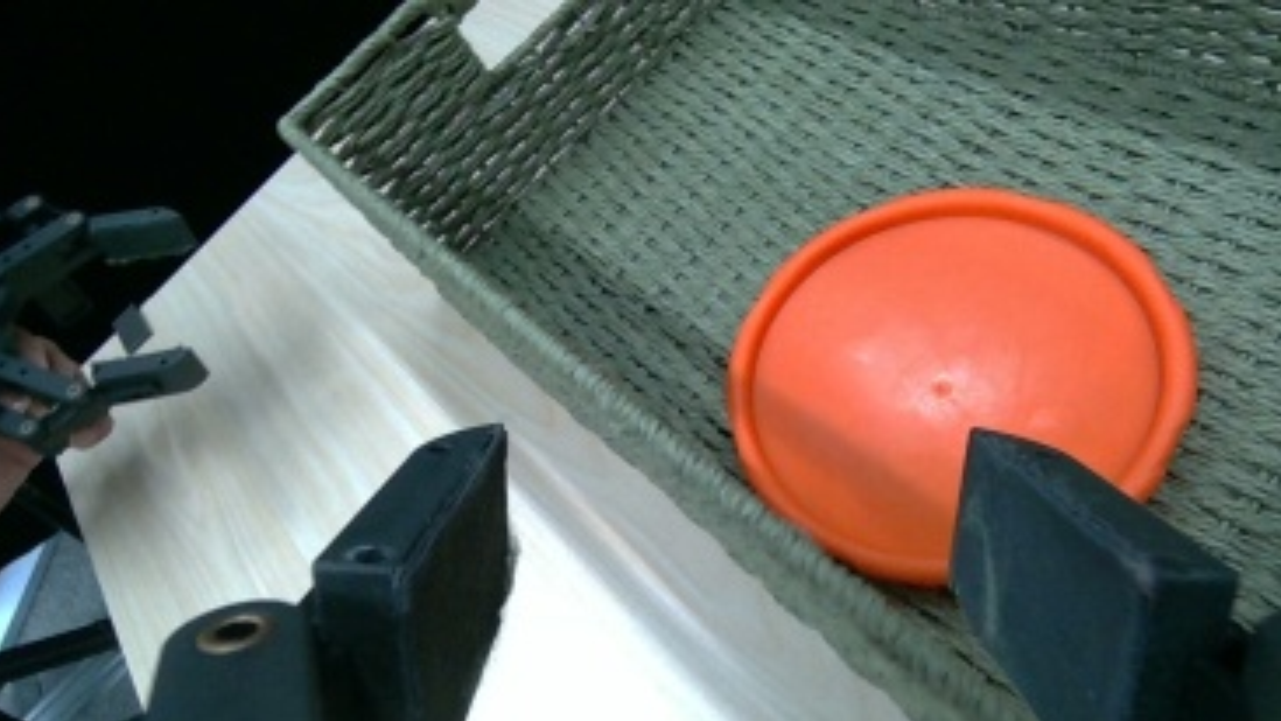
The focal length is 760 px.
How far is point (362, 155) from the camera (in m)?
0.343
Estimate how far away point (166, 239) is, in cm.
38.2
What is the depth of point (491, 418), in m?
0.363
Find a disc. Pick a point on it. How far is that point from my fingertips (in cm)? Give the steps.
Where the fingertips would meet: pixel (717, 464), depth: about 11.2 cm
Disc: pixel (957, 369), depth: about 26.4 cm
Forward = object depth - fingertip depth = 26.4 - 11.2 = 15.2 cm
Right of the fingertips: about 9.6 cm
Down from the fingertips: about -2.4 cm
Distance = sqrt(forward^2 + right^2 + down^2) = sqrt(15.2^2 + 9.6^2 + (-2.4)^2) = 18.1 cm
